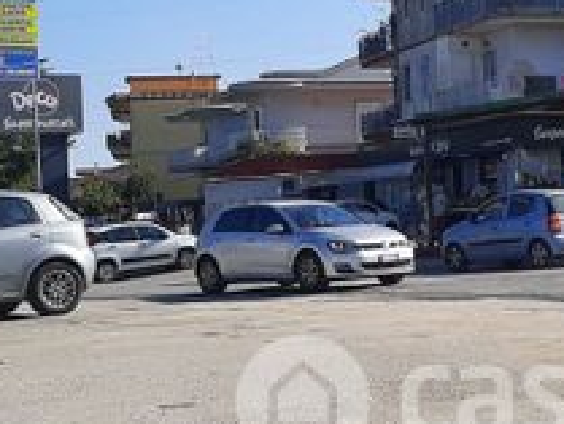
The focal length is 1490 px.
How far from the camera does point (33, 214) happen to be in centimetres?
1847

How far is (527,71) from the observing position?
5280cm

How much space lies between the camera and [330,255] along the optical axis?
73.7ft

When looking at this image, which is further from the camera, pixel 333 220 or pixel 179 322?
pixel 333 220

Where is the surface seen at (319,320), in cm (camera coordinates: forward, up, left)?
(1588, -113, -40)

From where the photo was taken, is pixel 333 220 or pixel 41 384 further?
pixel 333 220

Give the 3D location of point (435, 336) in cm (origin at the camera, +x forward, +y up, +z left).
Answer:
(1311, -109, -134)

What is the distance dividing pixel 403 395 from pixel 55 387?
9.57 feet

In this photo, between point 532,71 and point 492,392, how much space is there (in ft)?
146

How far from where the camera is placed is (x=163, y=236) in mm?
37769

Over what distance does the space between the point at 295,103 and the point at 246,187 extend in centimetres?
1259

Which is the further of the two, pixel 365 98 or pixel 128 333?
pixel 365 98

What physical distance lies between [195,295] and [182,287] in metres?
3.95

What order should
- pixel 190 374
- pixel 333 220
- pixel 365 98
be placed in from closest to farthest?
pixel 190 374 < pixel 333 220 < pixel 365 98

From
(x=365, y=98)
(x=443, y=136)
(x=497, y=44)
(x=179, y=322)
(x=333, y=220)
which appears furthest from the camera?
(x=365, y=98)

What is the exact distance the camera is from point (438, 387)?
32.5ft

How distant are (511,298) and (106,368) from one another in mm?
7291

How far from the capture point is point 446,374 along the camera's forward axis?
34.4 ft

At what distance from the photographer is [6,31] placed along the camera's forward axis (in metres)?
37.5

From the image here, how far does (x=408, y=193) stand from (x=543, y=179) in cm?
1363

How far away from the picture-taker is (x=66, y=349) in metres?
14.2

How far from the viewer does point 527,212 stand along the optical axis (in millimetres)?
26540

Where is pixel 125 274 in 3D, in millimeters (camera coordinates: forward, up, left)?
(37144, -1482, 3723)
